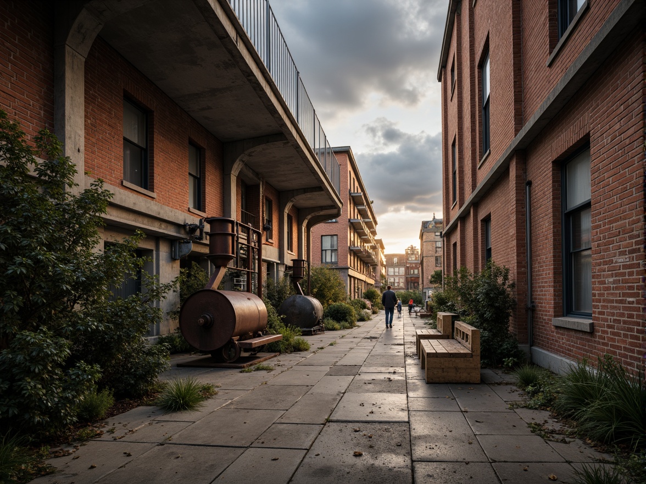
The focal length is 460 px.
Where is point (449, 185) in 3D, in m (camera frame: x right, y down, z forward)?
(6.00, -2.68, 21.77)

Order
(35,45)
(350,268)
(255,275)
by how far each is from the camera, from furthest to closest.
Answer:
(350,268) > (255,275) > (35,45)

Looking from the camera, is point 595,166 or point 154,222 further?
point 154,222

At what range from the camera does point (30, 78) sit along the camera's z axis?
22.4 ft

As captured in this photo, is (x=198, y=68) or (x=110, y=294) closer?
(x=110, y=294)

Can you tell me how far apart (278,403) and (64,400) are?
98.4 inches

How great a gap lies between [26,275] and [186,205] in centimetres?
737

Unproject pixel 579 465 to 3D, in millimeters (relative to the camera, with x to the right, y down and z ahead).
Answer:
(2059, 1789, 3672)

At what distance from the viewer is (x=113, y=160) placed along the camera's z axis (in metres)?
8.95

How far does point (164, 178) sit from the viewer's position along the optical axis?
10891mm

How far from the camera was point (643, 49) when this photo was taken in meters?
4.59

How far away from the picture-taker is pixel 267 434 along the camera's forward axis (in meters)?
4.61

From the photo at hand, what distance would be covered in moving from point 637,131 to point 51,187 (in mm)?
6595

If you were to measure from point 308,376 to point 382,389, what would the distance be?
1.56m

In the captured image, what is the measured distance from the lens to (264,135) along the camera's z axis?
45.2 feet

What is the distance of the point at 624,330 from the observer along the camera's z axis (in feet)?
17.0

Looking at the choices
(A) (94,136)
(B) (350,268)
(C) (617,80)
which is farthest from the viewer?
(B) (350,268)

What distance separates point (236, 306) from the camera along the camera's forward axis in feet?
28.6

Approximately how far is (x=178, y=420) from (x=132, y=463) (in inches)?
51.8

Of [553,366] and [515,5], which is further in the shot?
[515,5]

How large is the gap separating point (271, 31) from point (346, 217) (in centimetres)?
2643

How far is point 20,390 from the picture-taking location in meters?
4.11

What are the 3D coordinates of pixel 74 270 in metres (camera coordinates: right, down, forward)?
(-2.78, 0.32, 5.12)
